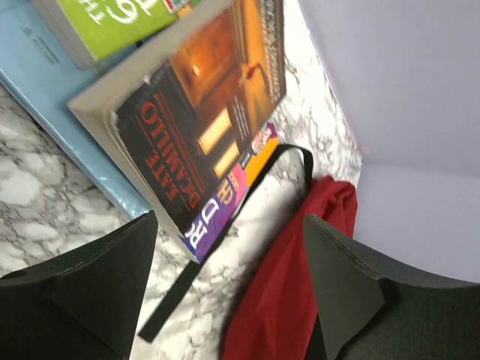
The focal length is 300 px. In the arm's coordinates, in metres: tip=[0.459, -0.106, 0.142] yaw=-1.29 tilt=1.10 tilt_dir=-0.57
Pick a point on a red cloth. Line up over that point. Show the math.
Red cloth: pixel (271, 328)
Going straight down, the gripper lands at: (117, 192)
Gap right in the image ~ 0.163 m
Gap up in the image ~ -0.207 m
Image right, in the arm's axes = (cos(yaw), sin(yaw)) = (cos(-1.29), sin(-1.29)) = (0.277, -0.961)
Image up, in the arm's axes = (-sin(yaw), cos(yaw)) = (0.961, 0.277)
Move = gap right * image right + gap up * image up = 0.163 * (0.277, -0.961) + (-0.207) * (0.961, 0.277) = (-0.154, -0.214) m
Target = tip + move = (0.459, -0.106) + (-0.154, -0.214) = (0.305, -0.320) m
Length of the move = sqrt((-0.154)**2 + (-0.214)**2) = 0.264 m
Lined up already (within 0.02 m)? 0.264 >= 0.02, so no
